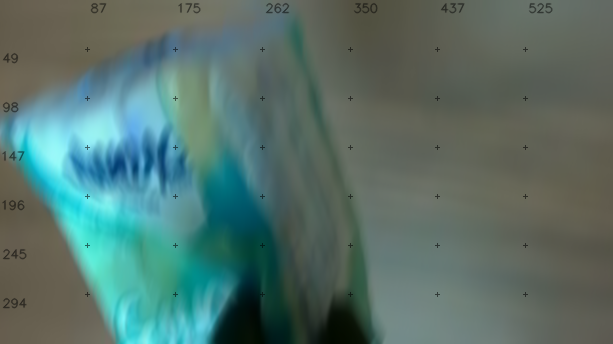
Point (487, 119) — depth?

10.9 inches

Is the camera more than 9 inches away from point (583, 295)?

Yes

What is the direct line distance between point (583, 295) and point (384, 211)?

4.0 inches

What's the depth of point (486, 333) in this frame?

12.4 inches

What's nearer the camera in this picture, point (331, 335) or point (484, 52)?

Point (331, 335)

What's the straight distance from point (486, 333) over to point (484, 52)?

5.5 inches

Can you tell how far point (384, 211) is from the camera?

11.9 inches

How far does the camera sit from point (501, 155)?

11.1 inches

